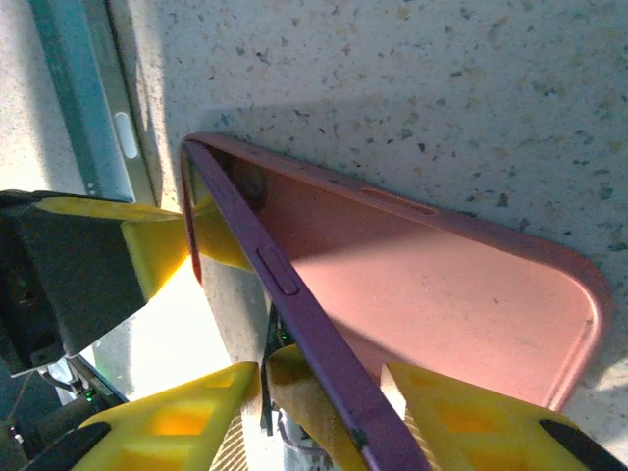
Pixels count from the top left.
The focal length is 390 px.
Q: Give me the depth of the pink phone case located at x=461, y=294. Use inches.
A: The depth is 4 in.
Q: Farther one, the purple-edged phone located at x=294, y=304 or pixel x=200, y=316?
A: Pixel x=200, y=316 is further away.
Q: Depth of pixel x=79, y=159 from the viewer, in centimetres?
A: Its depth is about 25 cm.
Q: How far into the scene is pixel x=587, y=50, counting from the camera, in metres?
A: 0.07 m.
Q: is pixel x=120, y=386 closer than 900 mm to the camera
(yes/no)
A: yes
